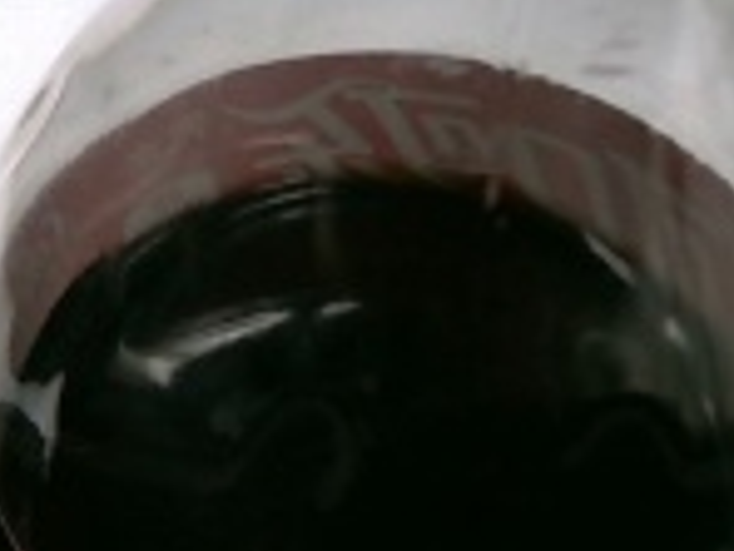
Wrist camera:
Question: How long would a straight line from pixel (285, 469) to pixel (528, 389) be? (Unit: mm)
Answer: 16 mm

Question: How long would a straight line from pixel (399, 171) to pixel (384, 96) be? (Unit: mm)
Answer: 5 mm

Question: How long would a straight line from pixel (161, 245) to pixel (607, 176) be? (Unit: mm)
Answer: 28 mm

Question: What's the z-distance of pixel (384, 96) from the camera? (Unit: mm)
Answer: 66 mm

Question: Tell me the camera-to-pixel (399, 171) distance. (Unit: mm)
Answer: 67 mm

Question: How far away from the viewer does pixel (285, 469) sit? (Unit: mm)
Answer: 68 mm

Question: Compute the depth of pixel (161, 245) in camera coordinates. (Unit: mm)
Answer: 69 mm

